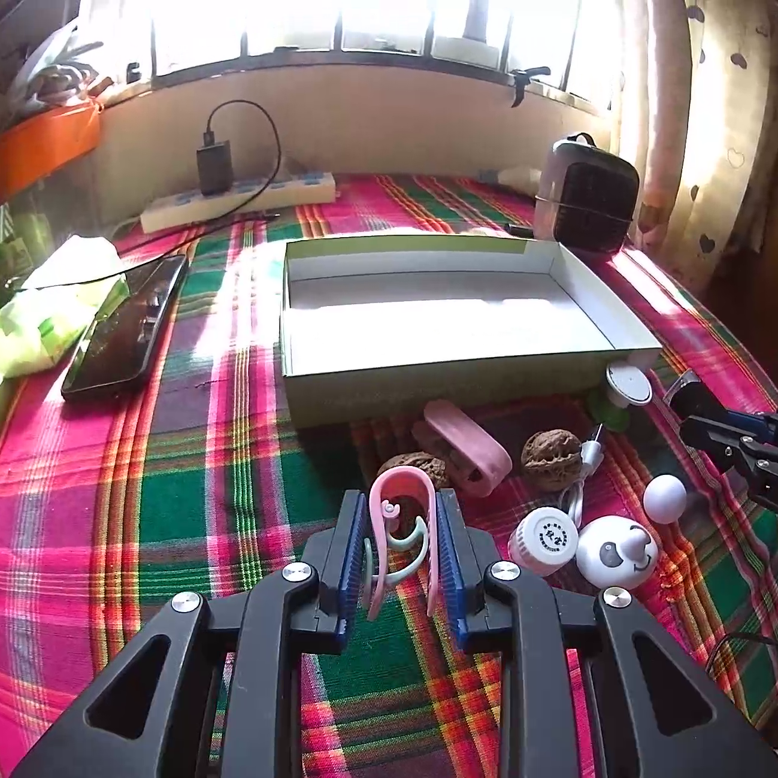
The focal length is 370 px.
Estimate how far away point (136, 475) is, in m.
0.153
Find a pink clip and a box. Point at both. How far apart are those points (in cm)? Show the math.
Pink clip: at (477, 463), depth ≈ 15.3 cm
Box: at (390, 322), depth ≈ 24.1 cm
Offset across the image ≈ 8.9 cm
Depth offset = 24.1 − 15.3 = 8.8 cm
Distance = √(offset across the image² + depth offset²) = √(8.9² + 8.8²) = 12.5 cm
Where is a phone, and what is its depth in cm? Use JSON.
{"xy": [114, 354], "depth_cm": 19.9}
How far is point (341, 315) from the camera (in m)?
0.242
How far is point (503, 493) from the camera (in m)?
0.168
